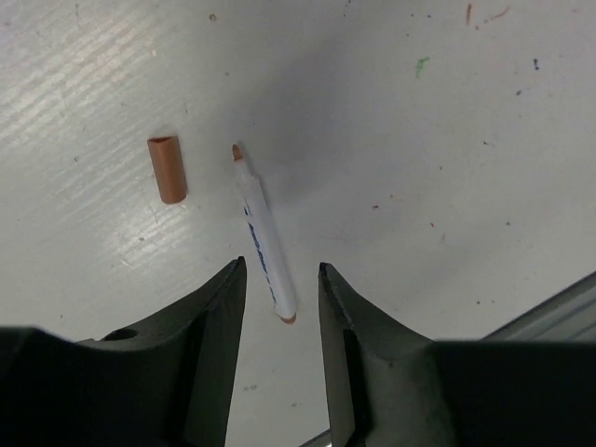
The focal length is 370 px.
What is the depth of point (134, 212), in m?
0.182
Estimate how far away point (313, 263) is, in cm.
21.9
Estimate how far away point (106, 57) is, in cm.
15.2
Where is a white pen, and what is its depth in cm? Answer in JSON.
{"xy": [257, 214], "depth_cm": 19.5}
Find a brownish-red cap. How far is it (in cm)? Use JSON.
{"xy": [164, 149], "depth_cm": 16.6}
